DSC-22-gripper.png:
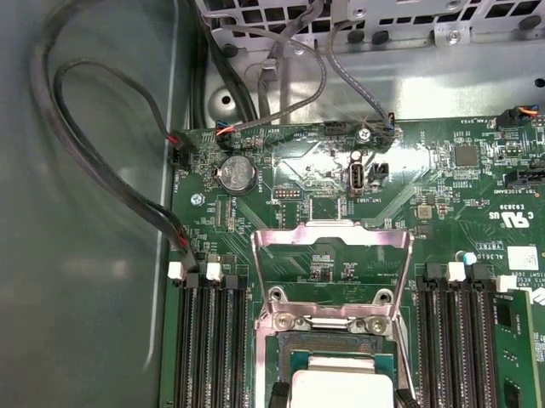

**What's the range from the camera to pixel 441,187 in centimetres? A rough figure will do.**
~18 centimetres

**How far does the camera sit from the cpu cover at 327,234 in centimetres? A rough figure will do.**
~13 centimetres

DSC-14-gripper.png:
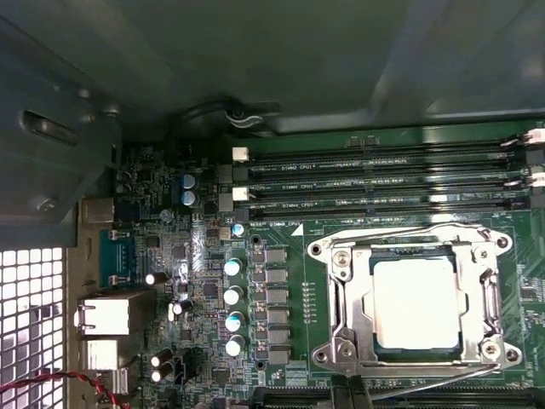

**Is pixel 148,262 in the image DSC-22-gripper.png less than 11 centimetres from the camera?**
No

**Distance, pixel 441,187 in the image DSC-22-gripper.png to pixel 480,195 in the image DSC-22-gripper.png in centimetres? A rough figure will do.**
~2 centimetres

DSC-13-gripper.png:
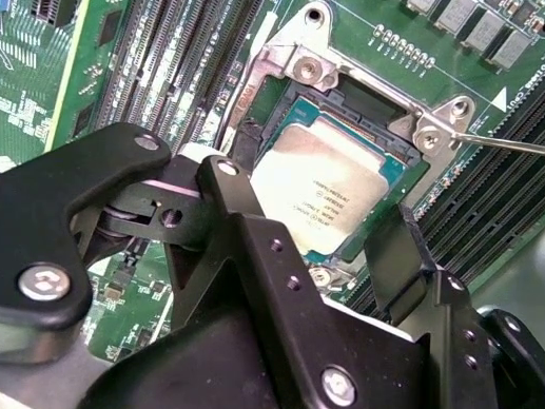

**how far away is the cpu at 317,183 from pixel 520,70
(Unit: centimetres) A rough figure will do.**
~7 centimetres

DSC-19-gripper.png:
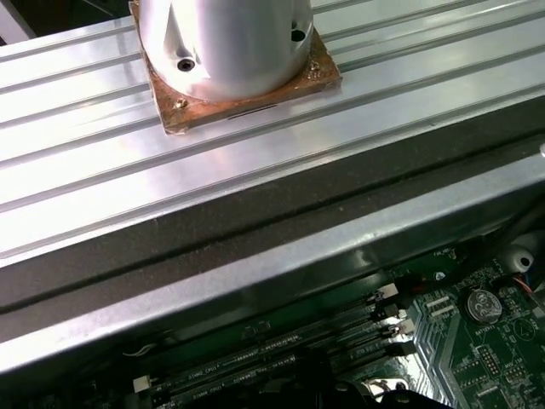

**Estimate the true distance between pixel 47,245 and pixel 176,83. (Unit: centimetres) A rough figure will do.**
~16 centimetres

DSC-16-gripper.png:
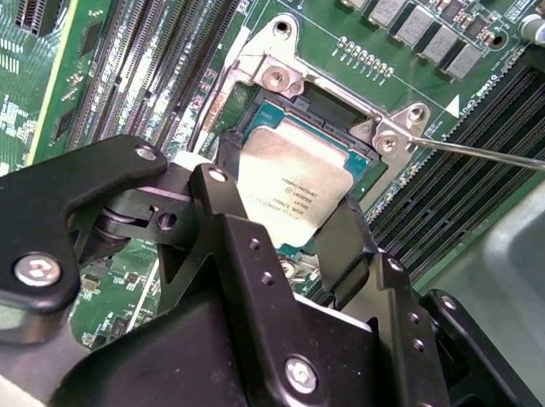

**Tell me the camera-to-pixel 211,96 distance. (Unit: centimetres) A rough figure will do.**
~13 centimetres

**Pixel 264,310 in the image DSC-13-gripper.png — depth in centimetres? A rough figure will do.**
~7 centimetres

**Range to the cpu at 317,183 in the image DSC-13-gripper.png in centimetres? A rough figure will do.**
~14 centimetres

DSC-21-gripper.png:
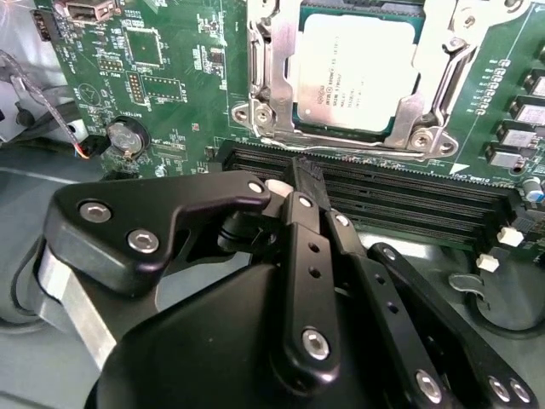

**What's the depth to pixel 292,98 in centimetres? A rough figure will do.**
~14 centimetres

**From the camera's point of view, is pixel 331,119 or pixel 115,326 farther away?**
Pixel 331,119

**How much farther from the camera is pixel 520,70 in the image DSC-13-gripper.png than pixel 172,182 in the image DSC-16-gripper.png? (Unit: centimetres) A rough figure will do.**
2 centimetres

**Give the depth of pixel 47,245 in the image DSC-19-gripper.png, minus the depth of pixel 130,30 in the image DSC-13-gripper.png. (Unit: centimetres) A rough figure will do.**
12 centimetres

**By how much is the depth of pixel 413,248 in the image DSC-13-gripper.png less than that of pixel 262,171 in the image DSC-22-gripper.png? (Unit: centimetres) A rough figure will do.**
6 centimetres

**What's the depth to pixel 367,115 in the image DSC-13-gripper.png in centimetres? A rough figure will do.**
~14 centimetres

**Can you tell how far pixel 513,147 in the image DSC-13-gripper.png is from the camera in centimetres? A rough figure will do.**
~11 centimetres

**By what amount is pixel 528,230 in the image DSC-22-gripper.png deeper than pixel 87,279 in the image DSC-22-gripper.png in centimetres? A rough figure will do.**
~4 centimetres

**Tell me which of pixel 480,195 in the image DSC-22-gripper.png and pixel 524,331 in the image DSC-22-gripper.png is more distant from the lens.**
Pixel 480,195 in the image DSC-22-gripper.png

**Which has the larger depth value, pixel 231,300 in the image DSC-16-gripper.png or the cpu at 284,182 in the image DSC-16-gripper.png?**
The cpu at 284,182 in the image DSC-16-gripper.png

